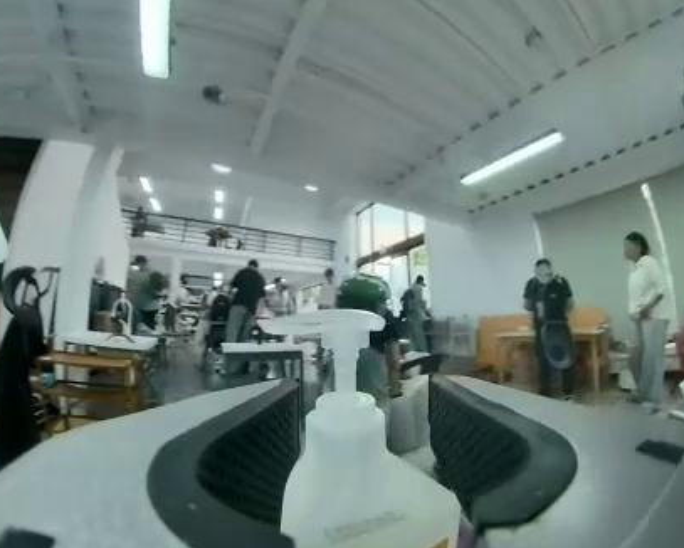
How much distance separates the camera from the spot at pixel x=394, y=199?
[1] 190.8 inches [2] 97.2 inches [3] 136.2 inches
3
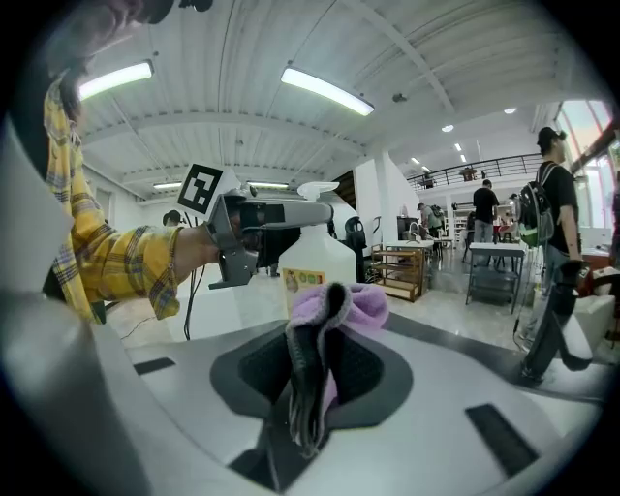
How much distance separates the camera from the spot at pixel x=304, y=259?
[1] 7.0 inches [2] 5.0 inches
1
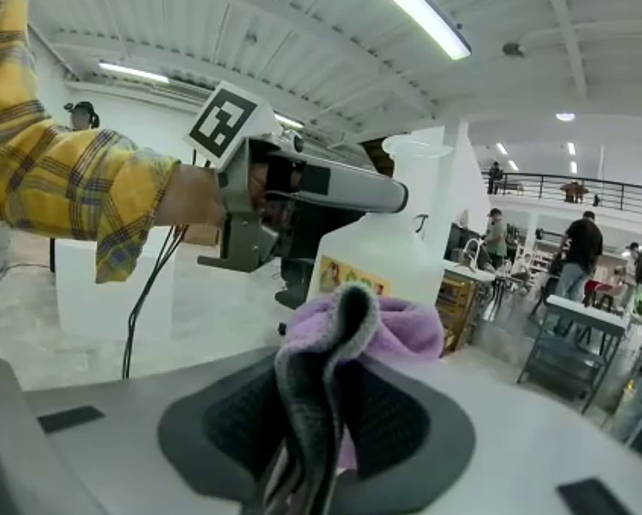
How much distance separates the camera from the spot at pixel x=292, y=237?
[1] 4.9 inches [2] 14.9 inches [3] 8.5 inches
3
